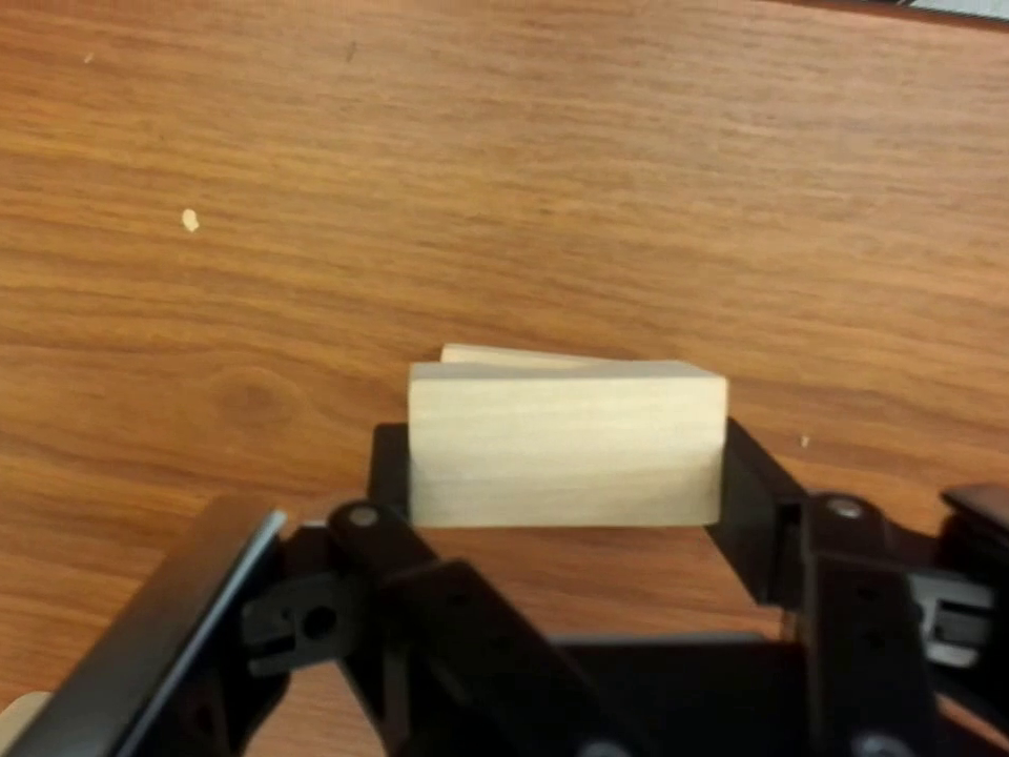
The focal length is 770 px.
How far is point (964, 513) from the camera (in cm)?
12.0
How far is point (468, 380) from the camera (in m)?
0.15
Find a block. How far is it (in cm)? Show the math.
Pixel: (568, 451)
Edges: (408, 436), (725, 436)
Size in pixels = 725 − 408 = 317 px
Physical size ≈ 6.1 cm
Depth = focal length × physical size ÷ size in pixels = 770 × 6.1 ÷ 317 = 14.8 cm
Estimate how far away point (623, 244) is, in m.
0.19
